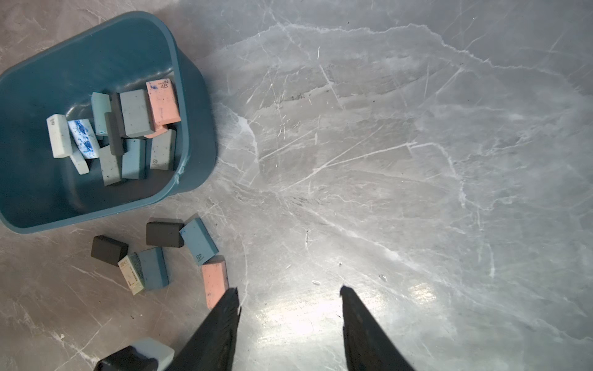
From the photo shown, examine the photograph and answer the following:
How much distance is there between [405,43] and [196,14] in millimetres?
237

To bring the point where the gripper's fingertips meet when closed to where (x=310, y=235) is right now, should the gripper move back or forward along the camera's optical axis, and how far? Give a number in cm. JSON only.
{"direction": "forward", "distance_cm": 12.0}

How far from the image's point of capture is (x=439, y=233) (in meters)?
0.19

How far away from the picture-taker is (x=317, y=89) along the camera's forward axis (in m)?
0.22

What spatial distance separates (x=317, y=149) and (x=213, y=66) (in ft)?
0.50

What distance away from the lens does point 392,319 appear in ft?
0.65

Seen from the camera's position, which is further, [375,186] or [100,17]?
[100,17]

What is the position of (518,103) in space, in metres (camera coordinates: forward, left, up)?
(0.180, -0.198, 0.063)

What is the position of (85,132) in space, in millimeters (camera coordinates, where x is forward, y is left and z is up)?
(248, 245, 54)

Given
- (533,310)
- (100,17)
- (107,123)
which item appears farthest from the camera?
(100,17)

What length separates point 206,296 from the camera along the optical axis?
0.23m

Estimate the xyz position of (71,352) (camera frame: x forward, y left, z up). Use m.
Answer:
(0.279, 0.293, -0.215)

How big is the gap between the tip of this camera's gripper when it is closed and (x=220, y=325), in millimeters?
34

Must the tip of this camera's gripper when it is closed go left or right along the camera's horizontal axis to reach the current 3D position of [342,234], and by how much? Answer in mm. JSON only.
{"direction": "right", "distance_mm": 52}

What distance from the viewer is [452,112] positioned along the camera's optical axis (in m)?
0.19

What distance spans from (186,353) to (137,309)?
0.27 metres

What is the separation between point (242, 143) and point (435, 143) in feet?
0.63

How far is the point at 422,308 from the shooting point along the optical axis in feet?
0.63

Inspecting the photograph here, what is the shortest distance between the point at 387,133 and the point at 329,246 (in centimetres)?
11.9

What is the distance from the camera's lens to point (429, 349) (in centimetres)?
19.1

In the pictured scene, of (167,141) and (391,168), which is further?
(167,141)

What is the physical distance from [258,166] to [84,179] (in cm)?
24.2

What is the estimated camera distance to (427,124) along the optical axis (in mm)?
195

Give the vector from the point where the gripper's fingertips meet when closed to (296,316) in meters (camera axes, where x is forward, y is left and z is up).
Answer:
(0.122, -0.006, -0.081)

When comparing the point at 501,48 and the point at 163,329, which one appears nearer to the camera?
the point at 501,48

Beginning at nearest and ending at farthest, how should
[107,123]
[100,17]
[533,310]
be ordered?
[533,310] < [107,123] < [100,17]

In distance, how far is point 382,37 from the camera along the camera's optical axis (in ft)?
0.67
